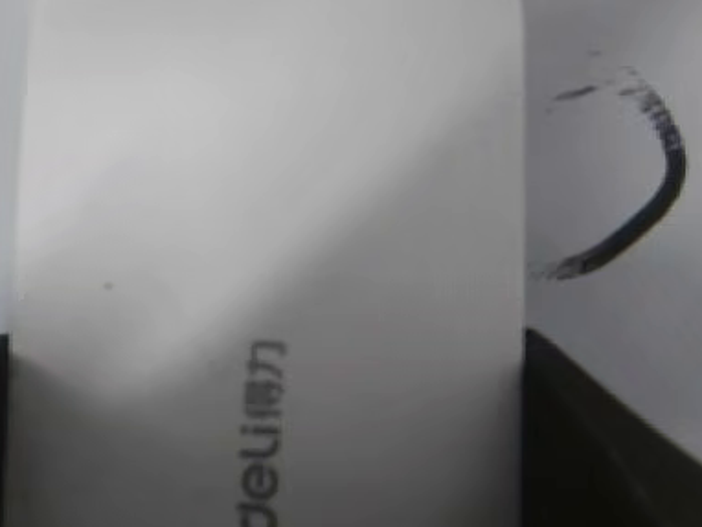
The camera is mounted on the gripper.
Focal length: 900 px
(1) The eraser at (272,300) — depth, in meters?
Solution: Estimated at 0.102 m.
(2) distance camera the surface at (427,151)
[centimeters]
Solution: Roughly 10.5 cm from the viewpoint.
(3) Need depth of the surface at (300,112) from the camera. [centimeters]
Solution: The depth is 10.4 cm.
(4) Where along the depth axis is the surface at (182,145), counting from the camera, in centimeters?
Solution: 10.2 cm or so.
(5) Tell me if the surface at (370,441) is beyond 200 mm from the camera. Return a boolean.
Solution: False
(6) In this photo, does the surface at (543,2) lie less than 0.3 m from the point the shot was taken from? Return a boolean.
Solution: True
